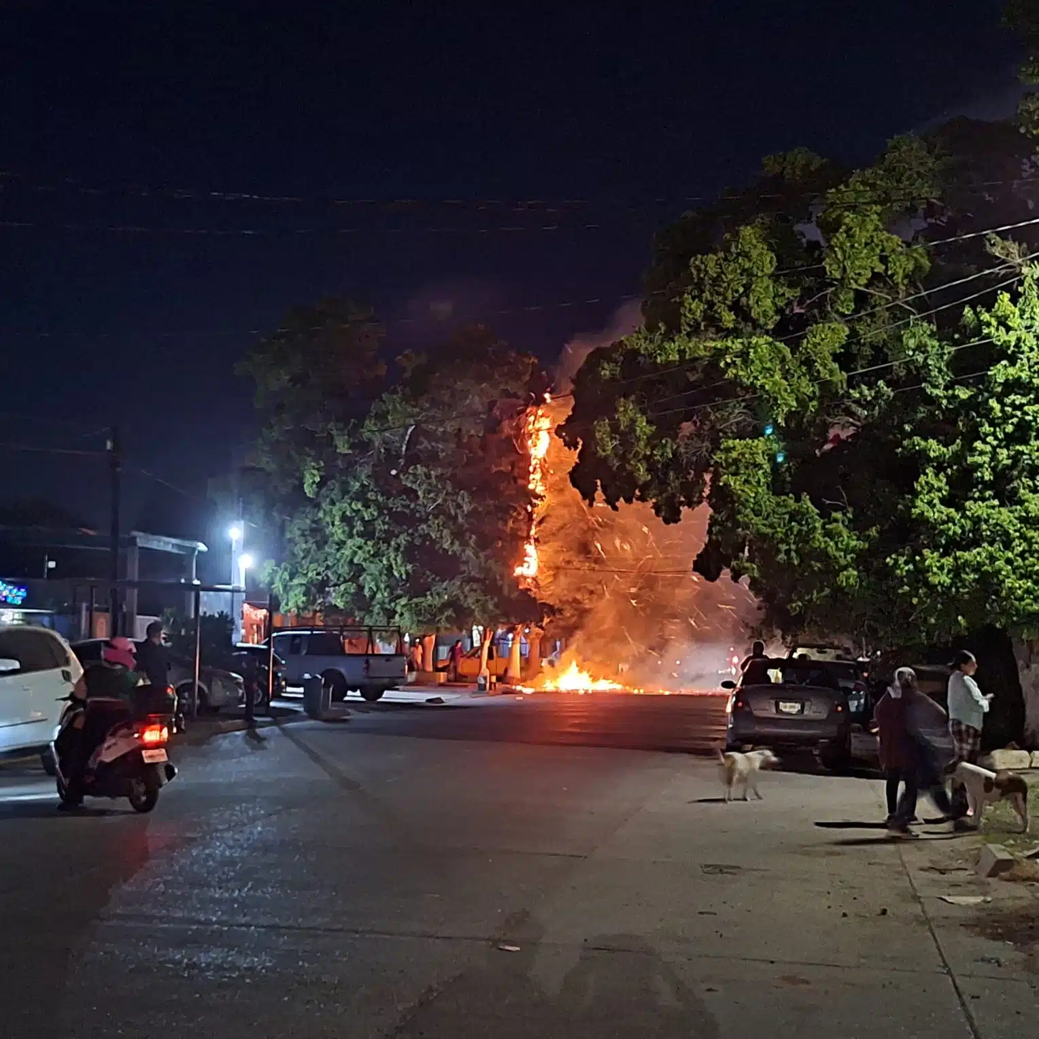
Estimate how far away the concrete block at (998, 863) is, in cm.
1152.3
